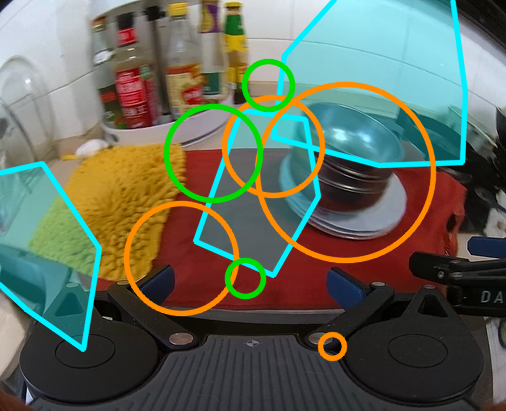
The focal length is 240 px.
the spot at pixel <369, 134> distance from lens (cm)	22.9
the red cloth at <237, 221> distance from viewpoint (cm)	24.5
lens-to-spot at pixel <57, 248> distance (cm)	19.9
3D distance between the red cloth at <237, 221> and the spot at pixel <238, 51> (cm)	38.3
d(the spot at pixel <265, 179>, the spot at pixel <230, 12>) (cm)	38.8
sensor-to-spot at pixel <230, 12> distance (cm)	35.7
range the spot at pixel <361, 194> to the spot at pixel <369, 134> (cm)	8.0
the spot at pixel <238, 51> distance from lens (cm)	40.8
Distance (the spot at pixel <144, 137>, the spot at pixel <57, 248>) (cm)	21.9
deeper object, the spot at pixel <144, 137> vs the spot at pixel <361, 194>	spot at pixel <144, 137>
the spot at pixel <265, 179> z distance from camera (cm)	29.0
